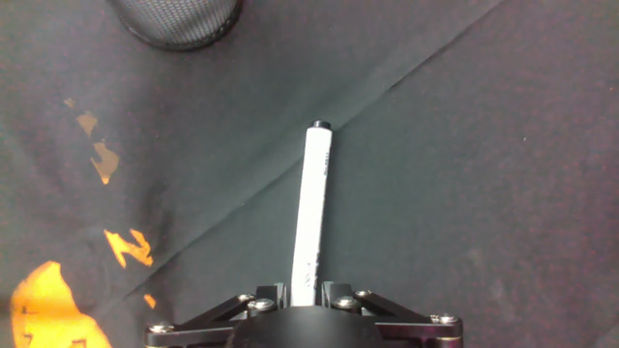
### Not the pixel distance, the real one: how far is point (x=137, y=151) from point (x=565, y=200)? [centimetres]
27.0 cm.

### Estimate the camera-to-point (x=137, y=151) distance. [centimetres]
26.6 cm.

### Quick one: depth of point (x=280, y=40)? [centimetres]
27.9 cm.

